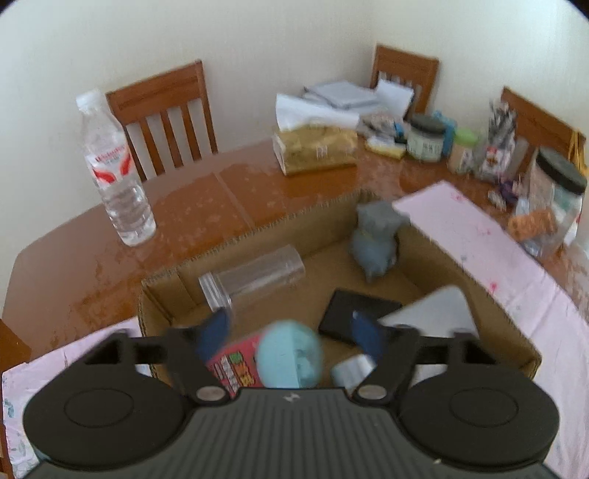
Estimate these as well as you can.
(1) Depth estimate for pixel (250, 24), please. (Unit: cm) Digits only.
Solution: 83.9
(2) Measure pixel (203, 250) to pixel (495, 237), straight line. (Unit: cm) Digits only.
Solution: 41.1
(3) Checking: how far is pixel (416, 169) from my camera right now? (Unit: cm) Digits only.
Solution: 44.6
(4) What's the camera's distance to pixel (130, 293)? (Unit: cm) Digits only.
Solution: 29.4
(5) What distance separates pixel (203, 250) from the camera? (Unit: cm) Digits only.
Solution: 33.8
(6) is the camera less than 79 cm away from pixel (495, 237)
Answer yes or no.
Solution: yes
